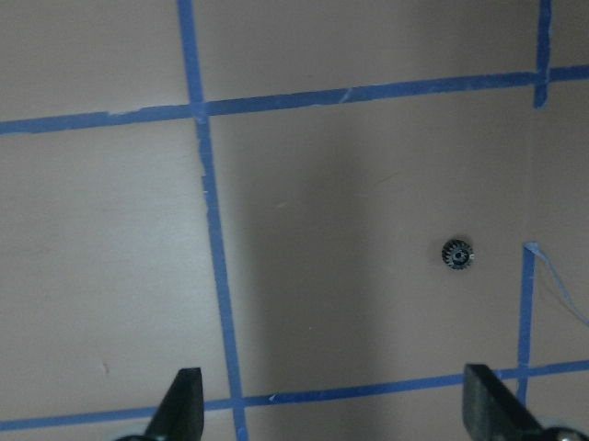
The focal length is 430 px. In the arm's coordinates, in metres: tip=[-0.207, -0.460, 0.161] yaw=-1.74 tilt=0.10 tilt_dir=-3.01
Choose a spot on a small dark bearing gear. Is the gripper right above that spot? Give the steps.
Small dark bearing gear: pixel (456, 252)
Where the gripper would land: (307, 249)
Gap right in the image ≈ 0.115 m
Gap up in the image ≈ -0.005 m
Image right, in the arm's axes = (cos(yaw), sin(yaw)) = (cos(-1.74), sin(-1.74)) = (-0.168, -0.986)
Image up, in the arm's axes = (-sin(yaw), cos(yaw)) = (0.986, -0.168)
Move = gap right × image right + gap up × image up = 0.115 × (-0.168, -0.986) + (-0.005) × (0.986, -0.168) = (-0.024, -0.113) m
New position = tip + move = (-0.207, -0.460) + (-0.024, -0.113) = (-0.231, -0.573) m
Length of the move = √((-0.024)² + (-0.113)²) = 0.116 m
Lined up (within 0.02 m)? 0.116 ≥ 0.02, so no
